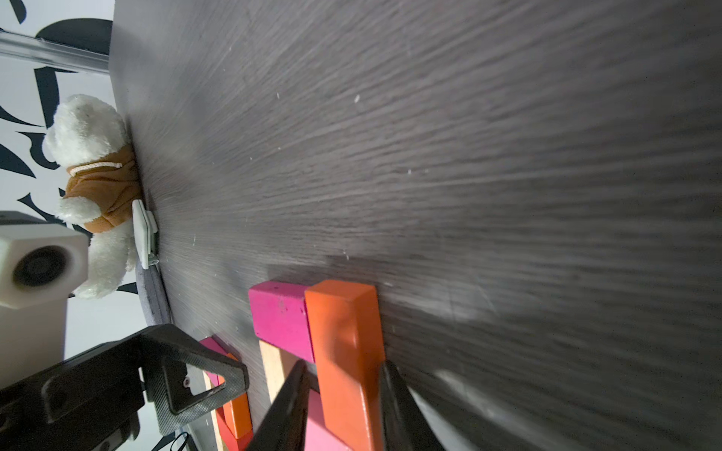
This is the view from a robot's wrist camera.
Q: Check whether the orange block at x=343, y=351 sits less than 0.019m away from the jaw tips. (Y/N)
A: Y.
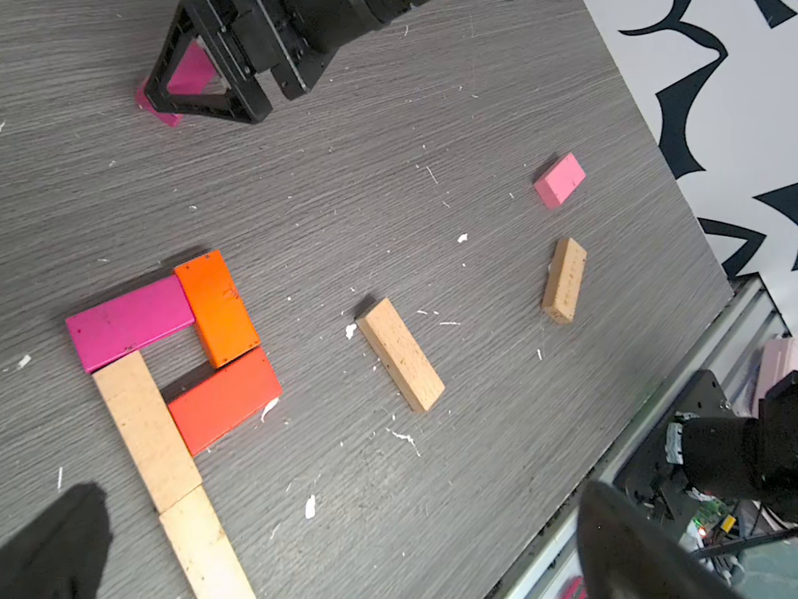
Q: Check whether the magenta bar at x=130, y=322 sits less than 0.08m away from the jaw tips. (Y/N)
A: N.
